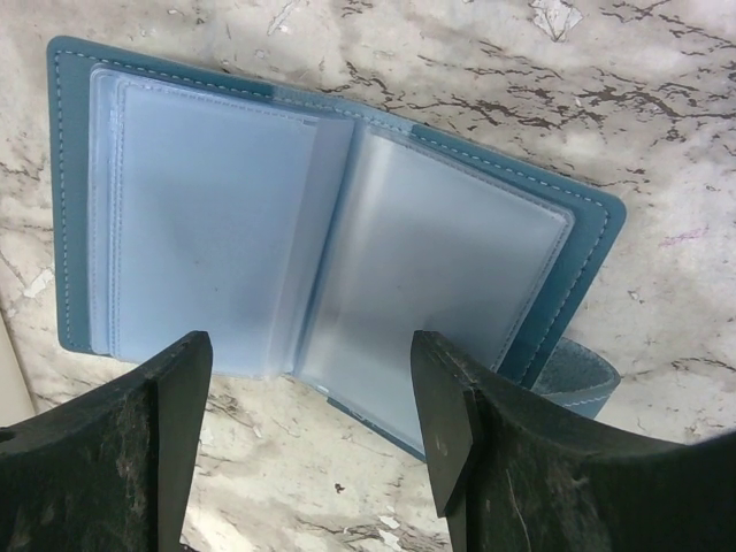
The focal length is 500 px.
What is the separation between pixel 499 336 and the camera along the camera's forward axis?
0.14 m

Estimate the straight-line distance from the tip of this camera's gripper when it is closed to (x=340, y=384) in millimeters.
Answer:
30

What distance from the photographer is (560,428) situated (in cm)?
7.8

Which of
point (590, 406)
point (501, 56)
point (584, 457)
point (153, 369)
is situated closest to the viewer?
point (584, 457)

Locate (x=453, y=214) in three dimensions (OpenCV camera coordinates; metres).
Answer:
(0.023, -0.017, 0.136)

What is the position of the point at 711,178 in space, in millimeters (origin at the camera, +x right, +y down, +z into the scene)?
(84, -24, 127)

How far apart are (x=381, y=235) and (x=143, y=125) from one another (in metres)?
0.07

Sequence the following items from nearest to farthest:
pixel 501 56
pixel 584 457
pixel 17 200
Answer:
pixel 584 457 → pixel 501 56 → pixel 17 200

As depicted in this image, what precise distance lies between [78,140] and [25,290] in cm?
12.9

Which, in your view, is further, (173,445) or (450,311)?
(450,311)

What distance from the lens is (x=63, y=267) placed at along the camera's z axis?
14.1cm

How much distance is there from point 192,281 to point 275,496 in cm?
12.6

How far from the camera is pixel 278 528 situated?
0.765 feet

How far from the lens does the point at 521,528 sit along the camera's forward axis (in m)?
0.07

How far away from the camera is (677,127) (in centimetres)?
12.5

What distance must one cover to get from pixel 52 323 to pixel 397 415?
16.8 cm

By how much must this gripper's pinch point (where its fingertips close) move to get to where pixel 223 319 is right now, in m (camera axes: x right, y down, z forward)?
(-0.029, -0.006, 0.006)

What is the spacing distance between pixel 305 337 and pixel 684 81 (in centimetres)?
12.5

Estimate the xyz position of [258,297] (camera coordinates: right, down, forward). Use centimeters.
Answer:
(-3.4, 0.7, 15.2)

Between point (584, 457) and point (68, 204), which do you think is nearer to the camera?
point (584, 457)

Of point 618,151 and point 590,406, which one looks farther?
point 590,406

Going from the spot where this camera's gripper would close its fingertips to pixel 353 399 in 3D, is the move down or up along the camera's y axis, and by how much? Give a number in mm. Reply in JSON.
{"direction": "down", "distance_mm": 23}

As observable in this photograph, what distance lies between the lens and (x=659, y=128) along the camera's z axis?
0.13 meters

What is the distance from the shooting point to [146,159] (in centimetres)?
13.0

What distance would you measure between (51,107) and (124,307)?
0.196 ft

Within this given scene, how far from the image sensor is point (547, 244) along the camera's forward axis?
5.12 inches

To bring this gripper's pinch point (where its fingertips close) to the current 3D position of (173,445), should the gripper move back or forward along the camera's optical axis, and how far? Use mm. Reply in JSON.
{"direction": "back", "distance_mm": 41}
